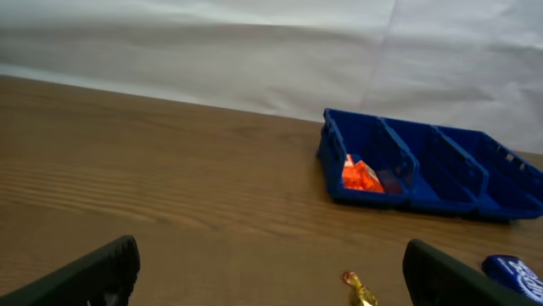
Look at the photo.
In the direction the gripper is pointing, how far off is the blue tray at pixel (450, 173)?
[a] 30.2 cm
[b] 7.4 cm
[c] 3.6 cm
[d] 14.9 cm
a
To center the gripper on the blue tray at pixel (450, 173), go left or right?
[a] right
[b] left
a
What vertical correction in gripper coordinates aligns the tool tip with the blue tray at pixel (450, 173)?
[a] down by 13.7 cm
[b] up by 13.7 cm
a
